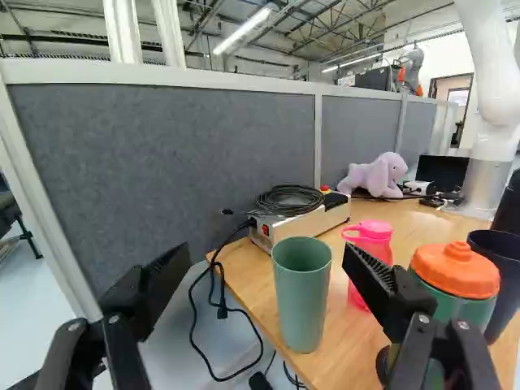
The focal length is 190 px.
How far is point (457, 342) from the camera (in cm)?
8.9
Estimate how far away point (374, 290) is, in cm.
12.9
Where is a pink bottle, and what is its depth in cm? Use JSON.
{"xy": [372, 240], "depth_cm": 31.7}
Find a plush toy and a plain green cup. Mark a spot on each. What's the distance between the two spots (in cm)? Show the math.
Plush toy: at (376, 176), depth: about 80.2 cm
Plain green cup: at (302, 259), depth: about 32.7 cm
Difference across the image: about 44.5 cm
Depth difference = 80.2 - 32.7 = 47.5 cm
Total distance = sqrt(difference across the image^2 + depth difference^2) = sqrt(44.5^2 + 47.5^2) = 65.1 cm
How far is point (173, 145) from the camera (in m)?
0.484
